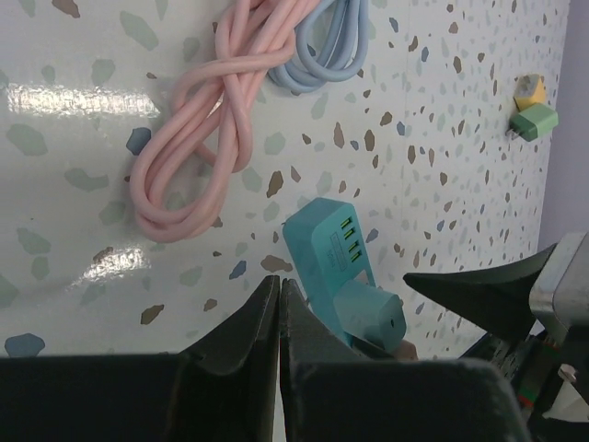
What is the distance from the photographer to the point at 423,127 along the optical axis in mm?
373

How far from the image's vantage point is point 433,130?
0.386 m

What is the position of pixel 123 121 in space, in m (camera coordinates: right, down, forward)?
(-0.091, -0.053, 0.183)

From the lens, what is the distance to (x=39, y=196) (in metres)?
0.164

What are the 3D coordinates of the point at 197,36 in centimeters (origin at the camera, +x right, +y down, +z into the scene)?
(-5.8, -10.6, 20.2)

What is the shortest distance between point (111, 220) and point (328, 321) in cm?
17.8

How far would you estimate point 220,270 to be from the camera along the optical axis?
0.236m

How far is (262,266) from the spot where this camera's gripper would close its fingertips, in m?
0.113

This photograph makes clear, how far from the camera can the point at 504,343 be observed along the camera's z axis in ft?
0.754

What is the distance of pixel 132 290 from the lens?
0.199 m

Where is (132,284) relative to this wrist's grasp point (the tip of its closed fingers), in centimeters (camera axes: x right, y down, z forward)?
(-8.6, 1.0, 5.1)

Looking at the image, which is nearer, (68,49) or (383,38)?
(68,49)

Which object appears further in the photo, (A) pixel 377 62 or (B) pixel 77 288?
(A) pixel 377 62

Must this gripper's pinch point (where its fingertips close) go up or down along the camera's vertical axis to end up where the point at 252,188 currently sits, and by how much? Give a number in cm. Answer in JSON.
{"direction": "up", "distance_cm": 4.8}

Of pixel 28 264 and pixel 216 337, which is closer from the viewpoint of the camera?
pixel 216 337

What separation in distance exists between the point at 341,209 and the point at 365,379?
232 mm

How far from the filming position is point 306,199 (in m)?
0.277

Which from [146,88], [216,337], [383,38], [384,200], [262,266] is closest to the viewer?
[216,337]

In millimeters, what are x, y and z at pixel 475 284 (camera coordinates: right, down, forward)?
(111, 38, 227)

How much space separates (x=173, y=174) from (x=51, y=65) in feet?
0.242

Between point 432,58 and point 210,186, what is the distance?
0.984 ft

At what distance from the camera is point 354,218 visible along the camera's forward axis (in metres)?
0.271

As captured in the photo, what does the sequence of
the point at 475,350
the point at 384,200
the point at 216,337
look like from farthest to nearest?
the point at 475,350 → the point at 384,200 → the point at 216,337

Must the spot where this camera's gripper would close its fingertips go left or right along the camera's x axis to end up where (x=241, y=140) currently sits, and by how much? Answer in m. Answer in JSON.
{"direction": "left", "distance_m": 0.022}

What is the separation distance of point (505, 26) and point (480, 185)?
210 millimetres

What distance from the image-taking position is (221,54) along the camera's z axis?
0.594 feet

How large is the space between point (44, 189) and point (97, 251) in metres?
0.039
